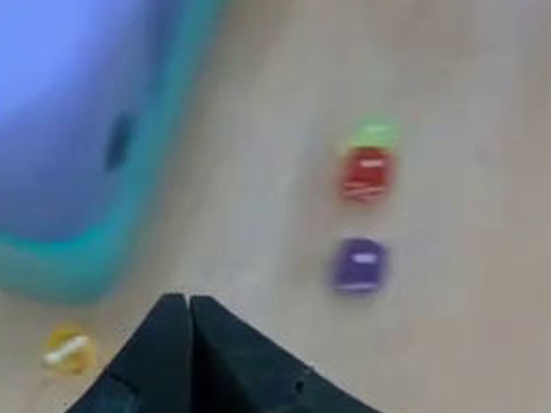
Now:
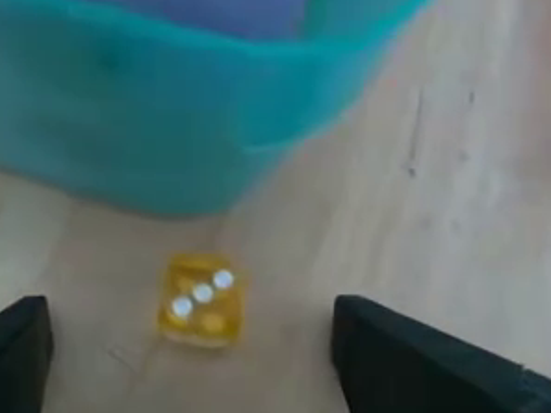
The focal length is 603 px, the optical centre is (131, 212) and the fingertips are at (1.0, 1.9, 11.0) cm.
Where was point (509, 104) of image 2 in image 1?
[279, 235]
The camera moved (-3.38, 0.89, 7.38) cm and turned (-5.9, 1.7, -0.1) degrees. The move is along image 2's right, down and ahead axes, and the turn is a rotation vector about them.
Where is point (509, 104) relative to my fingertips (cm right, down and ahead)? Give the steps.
Same point in image 1: (279, 235)
Lens distortion: small
With the camera's turn undone = (279, 235) rotated by (5.9, -1.7, 0.1) degrees = (260, 173)
Disparity in x = 260 − 509 = -249 px
Pixels from centre = 260 − 131 = 129 px
Depth = (focal length × move right − pixels from centre × move ahead) ÷ disparity = (603 × (-3.38) − 129 × 7.38) ÷ (-249) = (-2038.14 − 952.02) ÷ (-249) = -2990.16 ÷ (-249) = 12.0 cm
Right of the camera = (x − centre x) × depth ÷ focal length = (509 − 131) × 12.0 ÷ 603 = 7.5 cm
Down from the camera = (y − centre y) × depth ÷ focal length = (104 − 212) × 12.0 ÷ 603 = -2.1 cm
From the fingertips = (right, down, depth) − fingertips = (7.5, -2.1, 12.0) − (1.0, 1.9, 11.0) = (6.5, -4.0, 1.0) cm
Is that point where the fingertips would close? no
